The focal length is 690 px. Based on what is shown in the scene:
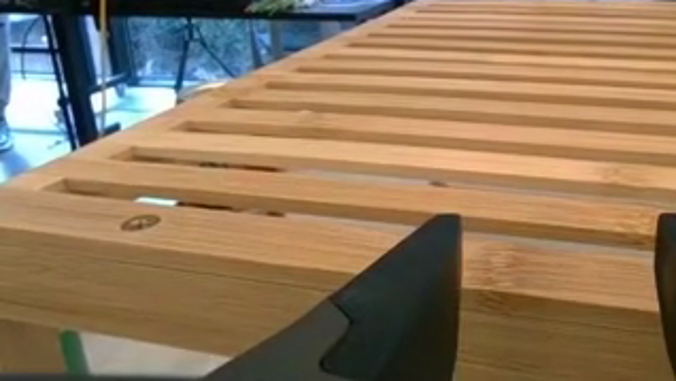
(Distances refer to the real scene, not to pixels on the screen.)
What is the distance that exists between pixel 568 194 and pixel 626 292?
0.053 m

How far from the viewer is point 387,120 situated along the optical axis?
0.232 m

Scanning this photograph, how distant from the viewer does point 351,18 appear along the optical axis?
6.607 feet

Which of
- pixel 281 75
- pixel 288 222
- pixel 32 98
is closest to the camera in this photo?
pixel 288 222

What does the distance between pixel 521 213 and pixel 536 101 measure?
0.305ft

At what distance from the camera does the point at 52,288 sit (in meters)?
0.185

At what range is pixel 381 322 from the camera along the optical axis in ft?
0.238

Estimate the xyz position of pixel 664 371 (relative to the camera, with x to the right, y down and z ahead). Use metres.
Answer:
(0.059, 0.033, 0.118)

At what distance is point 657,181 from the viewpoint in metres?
0.165

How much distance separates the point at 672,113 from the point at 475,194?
9.2 cm

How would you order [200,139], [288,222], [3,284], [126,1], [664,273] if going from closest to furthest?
[664,273], [288,222], [3,284], [200,139], [126,1]

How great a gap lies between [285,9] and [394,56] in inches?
71.89

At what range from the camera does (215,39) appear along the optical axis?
3.632 meters

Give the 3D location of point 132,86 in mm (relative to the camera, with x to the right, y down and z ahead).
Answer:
(-1053, -559, 3875)

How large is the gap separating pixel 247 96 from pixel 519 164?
0.412 ft

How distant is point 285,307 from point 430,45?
0.211 meters

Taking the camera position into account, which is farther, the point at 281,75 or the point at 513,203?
the point at 281,75

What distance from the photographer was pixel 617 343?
0.393ft

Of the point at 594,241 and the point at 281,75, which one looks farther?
the point at 281,75

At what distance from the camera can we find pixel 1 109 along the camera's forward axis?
11.153 ft

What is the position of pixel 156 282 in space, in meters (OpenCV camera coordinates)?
(-0.039, 0.020, 0.167)

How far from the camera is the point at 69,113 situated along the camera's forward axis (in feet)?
9.873
